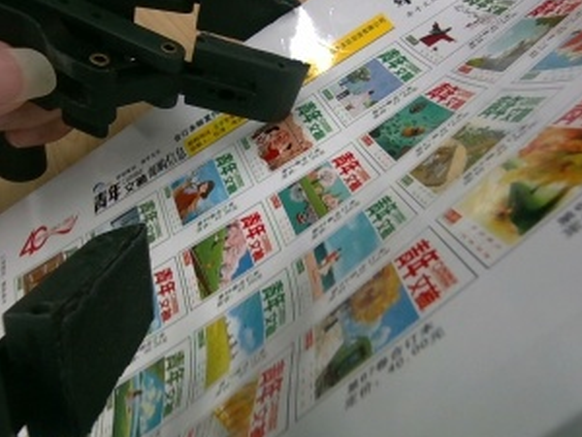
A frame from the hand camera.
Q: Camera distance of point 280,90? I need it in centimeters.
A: 14.5
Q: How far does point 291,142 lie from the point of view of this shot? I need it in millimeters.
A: 156
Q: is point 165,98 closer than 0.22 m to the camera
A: yes
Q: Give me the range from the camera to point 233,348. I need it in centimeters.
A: 12.7
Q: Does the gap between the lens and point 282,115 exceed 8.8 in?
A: no
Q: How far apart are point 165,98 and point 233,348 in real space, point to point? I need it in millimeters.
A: 84
